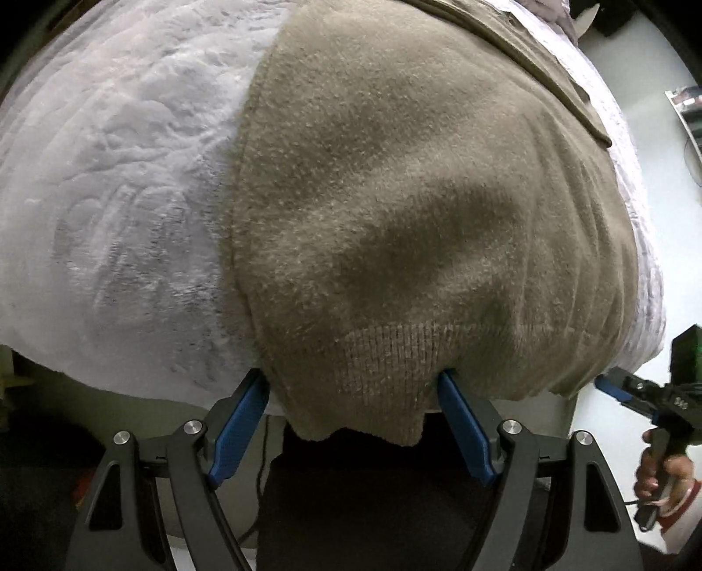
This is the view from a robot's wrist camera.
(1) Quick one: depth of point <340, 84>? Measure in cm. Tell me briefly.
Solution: Estimated at 8 cm.
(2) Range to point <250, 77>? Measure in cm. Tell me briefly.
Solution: 8 cm or so.
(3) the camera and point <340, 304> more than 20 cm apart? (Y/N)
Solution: N
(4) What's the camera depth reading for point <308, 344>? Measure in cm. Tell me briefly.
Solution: Point <308, 344> sits about 9 cm away.
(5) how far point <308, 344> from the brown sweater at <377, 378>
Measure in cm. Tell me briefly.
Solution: I'd say 3 cm.
